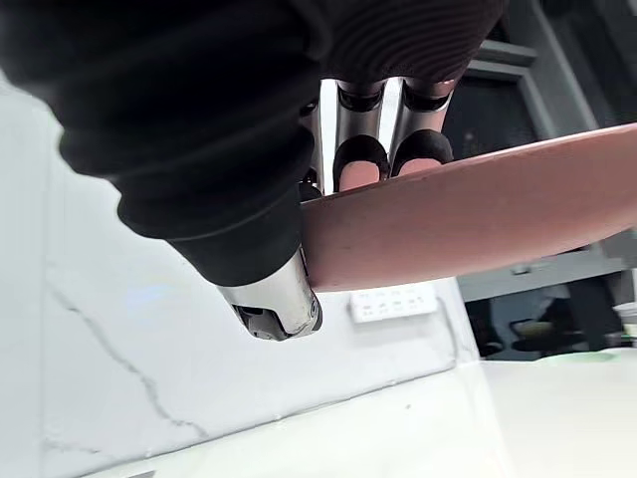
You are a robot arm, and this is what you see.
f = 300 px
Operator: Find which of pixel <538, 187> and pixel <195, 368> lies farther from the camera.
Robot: Pixel <195, 368>.
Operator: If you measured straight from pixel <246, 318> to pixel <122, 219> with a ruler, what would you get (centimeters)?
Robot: 4.6 cm.
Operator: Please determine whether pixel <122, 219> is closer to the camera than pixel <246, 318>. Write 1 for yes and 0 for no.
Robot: 1
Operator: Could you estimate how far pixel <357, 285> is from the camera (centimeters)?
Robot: 9.8 cm.
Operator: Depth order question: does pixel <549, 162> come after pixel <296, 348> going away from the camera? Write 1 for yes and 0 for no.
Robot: 0
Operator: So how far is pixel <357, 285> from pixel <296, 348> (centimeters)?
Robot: 50.3 cm.
